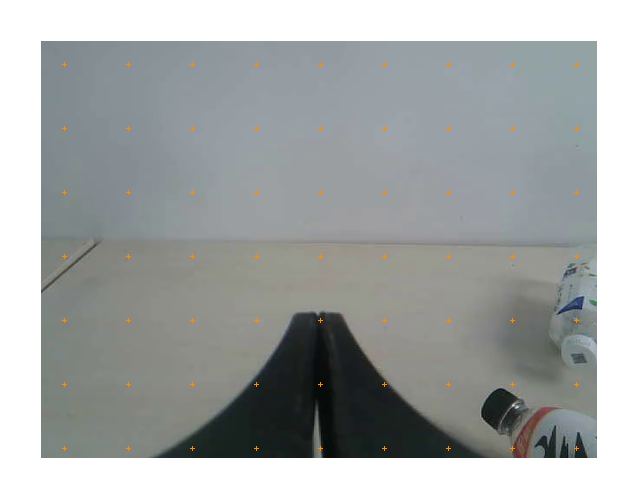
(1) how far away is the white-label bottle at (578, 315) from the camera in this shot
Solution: 0.427 meters
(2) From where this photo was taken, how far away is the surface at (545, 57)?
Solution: 0.562 meters
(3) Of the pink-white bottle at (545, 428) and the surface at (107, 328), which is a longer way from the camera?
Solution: the surface at (107, 328)
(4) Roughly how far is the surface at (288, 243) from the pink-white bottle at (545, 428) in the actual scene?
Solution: 0.468 meters
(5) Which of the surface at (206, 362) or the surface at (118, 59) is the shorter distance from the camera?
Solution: the surface at (206, 362)
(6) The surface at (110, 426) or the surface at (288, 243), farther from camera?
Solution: the surface at (288, 243)
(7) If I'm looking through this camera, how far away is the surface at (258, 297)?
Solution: 0.550 meters
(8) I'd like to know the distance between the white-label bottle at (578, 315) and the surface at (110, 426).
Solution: 0.445 meters
